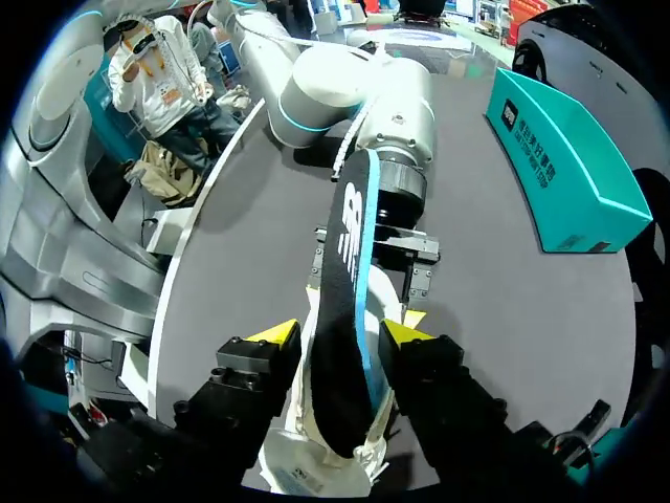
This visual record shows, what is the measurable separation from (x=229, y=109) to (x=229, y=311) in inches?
68.56

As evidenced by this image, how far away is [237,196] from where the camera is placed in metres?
0.386

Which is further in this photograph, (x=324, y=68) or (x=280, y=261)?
(x=280, y=261)

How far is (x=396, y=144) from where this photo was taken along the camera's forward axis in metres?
0.214

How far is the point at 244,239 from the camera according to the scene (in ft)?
1.095

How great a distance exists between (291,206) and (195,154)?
3.678 ft

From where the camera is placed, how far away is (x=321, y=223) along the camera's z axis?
321mm

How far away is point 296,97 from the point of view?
236 mm

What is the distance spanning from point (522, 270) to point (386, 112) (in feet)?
0.895

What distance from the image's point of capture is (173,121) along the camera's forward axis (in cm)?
78.1

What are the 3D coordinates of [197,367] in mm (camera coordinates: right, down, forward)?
(-215, 190, 245)

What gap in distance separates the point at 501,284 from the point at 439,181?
183mm

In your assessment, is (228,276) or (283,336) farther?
(228,276)

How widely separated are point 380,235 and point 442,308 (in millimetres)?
119

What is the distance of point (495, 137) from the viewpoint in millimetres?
351

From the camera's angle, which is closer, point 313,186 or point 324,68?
point 324,68

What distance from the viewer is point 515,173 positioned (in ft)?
0.991

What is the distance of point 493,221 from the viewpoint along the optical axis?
0.270 meters

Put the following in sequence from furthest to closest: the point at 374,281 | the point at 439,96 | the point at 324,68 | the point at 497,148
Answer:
the point at 439,96
the point at 497,148
the point at 324,68
the point at 374,281

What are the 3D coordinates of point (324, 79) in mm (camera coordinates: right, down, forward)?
(-19, -192, 212)

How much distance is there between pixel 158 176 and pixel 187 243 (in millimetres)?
1173

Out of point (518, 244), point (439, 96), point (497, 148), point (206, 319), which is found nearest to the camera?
point (518, 244)

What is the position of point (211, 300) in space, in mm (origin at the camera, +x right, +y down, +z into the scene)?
(-197, 90, 293)
